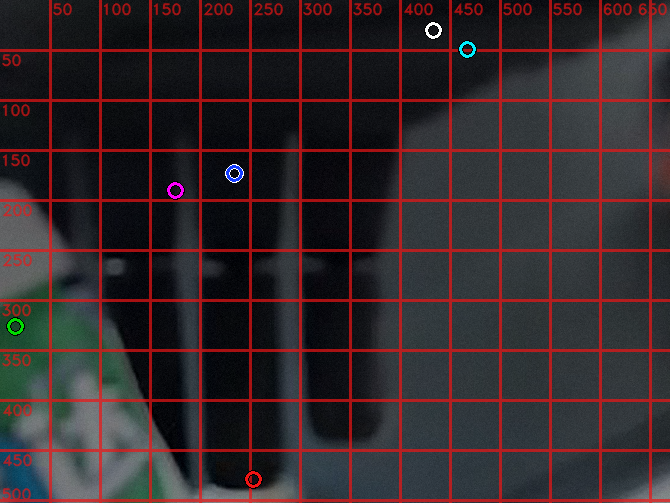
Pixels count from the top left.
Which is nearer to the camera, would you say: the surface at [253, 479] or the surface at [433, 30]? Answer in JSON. {"value": "surface at [433, 30]"}
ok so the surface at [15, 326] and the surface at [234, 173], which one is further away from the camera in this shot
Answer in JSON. {"value": "surface at [234, 173]"}
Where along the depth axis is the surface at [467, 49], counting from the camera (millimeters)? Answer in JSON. {"value_mm": 66}
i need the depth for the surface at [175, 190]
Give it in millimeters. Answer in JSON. {"value_mm": 99}
